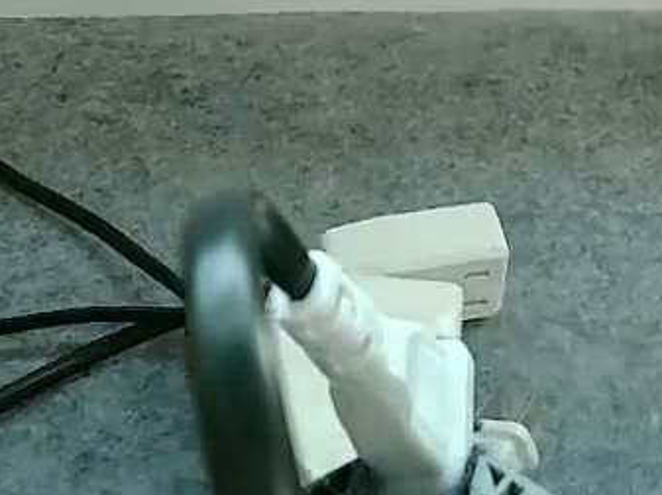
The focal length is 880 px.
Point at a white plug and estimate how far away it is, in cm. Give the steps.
Pixel: (442, 244)
Edges: (362, 274), (507, 256)
Size in pixels = √((507 − 362)² + (274 − 256)²) = 146 px
Physical size ≈ 3.9 cm
Distance from the camera = focal length × physical size / size in pixels = 880 × 3.9 / 146 = 23.5 cm
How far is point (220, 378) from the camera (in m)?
0.072
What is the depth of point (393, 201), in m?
0.283
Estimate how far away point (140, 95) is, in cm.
30.9
